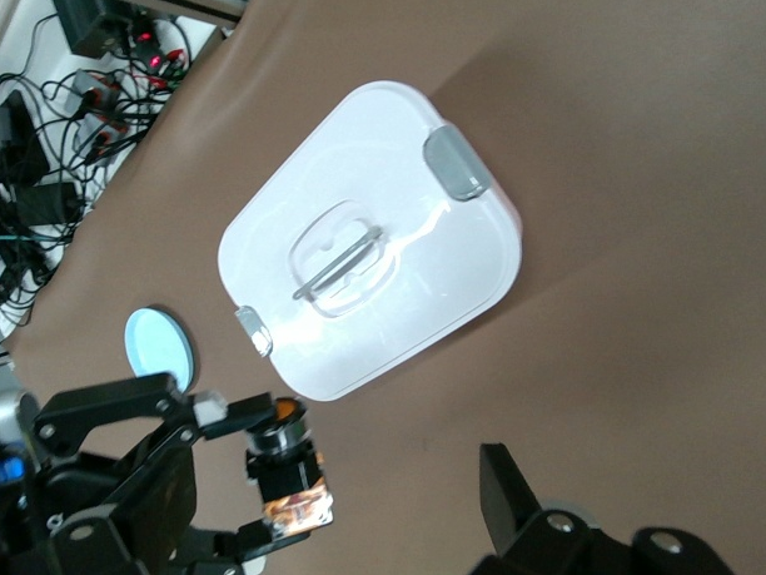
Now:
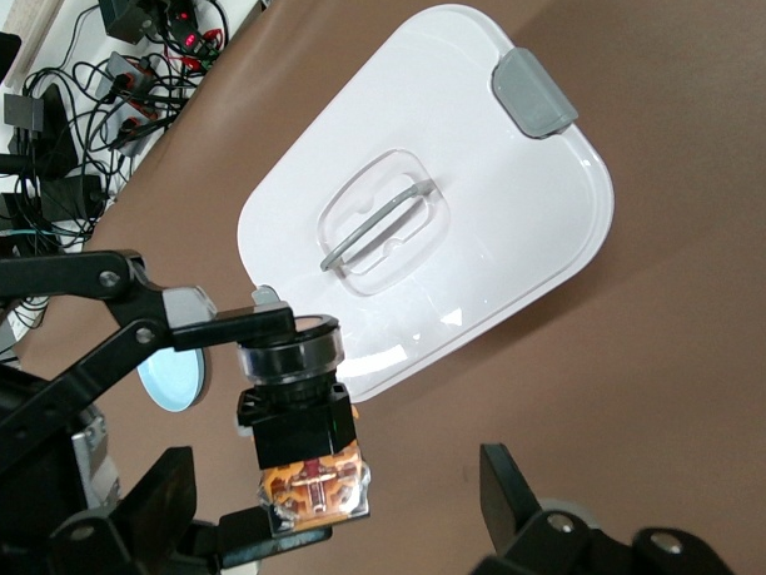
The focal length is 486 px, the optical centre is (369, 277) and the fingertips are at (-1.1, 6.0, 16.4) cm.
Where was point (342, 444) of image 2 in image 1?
[313, 482]
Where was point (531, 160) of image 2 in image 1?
[456, 218]
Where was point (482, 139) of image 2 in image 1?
[418, 198]
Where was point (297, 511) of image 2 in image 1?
[287, 524]
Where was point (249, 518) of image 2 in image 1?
[258, 527]
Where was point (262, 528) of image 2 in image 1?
[266, 534]
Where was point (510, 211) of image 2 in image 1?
[441, 256]
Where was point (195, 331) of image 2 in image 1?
[217, 426]
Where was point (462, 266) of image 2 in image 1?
[407, 297]
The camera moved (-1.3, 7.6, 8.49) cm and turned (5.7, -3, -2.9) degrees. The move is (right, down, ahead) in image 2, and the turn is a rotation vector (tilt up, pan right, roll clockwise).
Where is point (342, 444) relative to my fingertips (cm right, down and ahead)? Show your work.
Same point in image 1: (313, 482)
Lens distortion: small
Without the rotation = (313, 482) rotated by (-5.7, 3, 2.9) degrees = (325, 538)
Disparity in y = 538 - 444 = 94 px
Pixels from centre = 538 - 277 = 261 px
Depth = (focal length · move down - pixels from centre · move ahead) / disparity = (486 · 7.6 - 261 · 8.49) / 94 = (3693.6 - 2215.89) / 94 = 1477.71 / 94 = 15.7 cm
Right of the camera = (x - centre x) · depth / focal length = (342 - 369) · 15.7 / 486 = -0.9 cm
Down from the camera = (y - centre y) · depth / focal length = (444 - 277) · 15.7 / 486 = 5.4 cm
Offset = (right, down, depth) - fingertips = (-0.9, 5.4, 15.7) - (-1.1, 6.0, 16.4) = (0.2, -0.6, -0.7) cm
Between the fingers? yes
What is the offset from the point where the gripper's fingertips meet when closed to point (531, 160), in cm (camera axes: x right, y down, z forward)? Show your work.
Same point in image 1: (456, 218)
Lens distortion: small
Without the rotation = (456, 218) rotated by (-5.7, 3, 2.9) degrees = (484, 271)
Disparity in y = 271 - 160 = 111 px
Pixels from centre = 271 - 277 = -6 px
Depth = (focal length · move down - pixels from centre · move ahead) / disparity = (486 · 7.6 - (-6) · 8.49) / 111 = (3693.6 - (-50.94)) / 111 = 3744.54 / 111 = 33.7 cm
Right of the camera = (x - centre x) · depth / focal length = (531 - 369) · 33.7 / 486 = 11.2 cm
Down from the camera = (y - centre y) · depth / focal length = (160 - 277) · 33.7 / 486 = -8.1 cm
Offset = (right, down, depth) - fingertips = (11.2, -8.1, 33.7) - (-1.1, 6.0, 16.4) = (12.3, -14.1, 17.3) cm
Between the fingers? no
